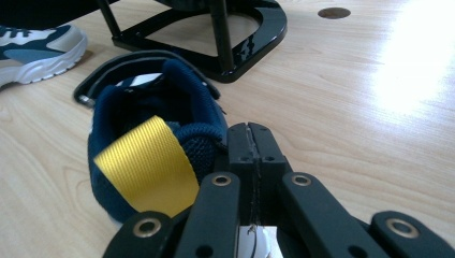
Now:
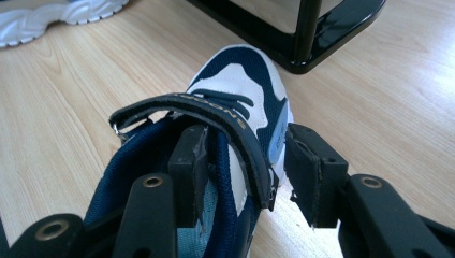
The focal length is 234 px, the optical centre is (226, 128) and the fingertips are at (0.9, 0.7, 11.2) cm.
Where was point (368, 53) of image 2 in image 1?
[280, 60]
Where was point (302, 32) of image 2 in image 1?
[222, 54]
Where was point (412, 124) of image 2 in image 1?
[320, 97]
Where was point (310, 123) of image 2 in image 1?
[243, 112]
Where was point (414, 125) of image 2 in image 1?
[321, 97]
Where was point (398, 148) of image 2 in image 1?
[313, 114]
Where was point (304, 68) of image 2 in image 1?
[232, 76]
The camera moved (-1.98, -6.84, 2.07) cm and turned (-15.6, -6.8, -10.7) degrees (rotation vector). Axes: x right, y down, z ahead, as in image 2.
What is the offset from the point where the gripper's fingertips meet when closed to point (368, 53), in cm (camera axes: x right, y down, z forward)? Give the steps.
Same point in image 1: (280, 60)
Lens distortion: small
Corrected for the turn = (280, 60) rotated by (15.6, 6.8, 10.7) degrees = (340, -5)
Shift in y = -5 - 53 = -58 px
Pixels from centre = -5 - 128 = -133 px
Depth = (focal length × move down - pixels from centre × move ahead) / shift = (234 × (-6.84) - (-133) × 2.07) / (-58) = (-1600.56 - (-275.31)) / (-58) = -1325.25 / (-58) = 22.8 cm
Right of the camera = (x - centre x) × depth / focal length = (368 - 226) × 22.8 / 234 = 13.8 cm
Down from the camera = (y - centre y) × depth / focal length = (53 - 128) × 22.8 / 234 = -7.3 cm
Offset = (right, down, depth) - fingertips = (13.8, -7.3, 22.8) - (0.9, 0.7, 11.2) = (12.9, -8.0, 11.6) cm
Is that point where the fingertips would close? no
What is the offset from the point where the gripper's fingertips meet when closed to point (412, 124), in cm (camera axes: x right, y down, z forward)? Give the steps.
Same point in image 1: (320, 97)
Lens distortion: small
Corrected for the turn = (320, 97) rotated by (15.6, 6.8, 10.7) degrees = (373, 48)
Shift in y = 48 - 124 = -76 px
Pixels from centre = 48 - 128 = -80 px
Depth = (focal length × move down - pixels from centre × move ahead) / shift = (234 × (-6.84) - (-80) × 2.07) / (-76) = (-1600.56 - (-165.6)) / (-76) = -1434.96 / (-76) = 18.9 cm
Right of the camera ≈ 15.2 cm
Down from the camera ≈ -0.4 cm
Offset = (right, down, depth) - fingertips = (15.2, -0.4, 18.9) - (0.9, 0.7, 11.2) = (14.3, -1.1, 7.7) cm
Is that point where the fingertips would close? no
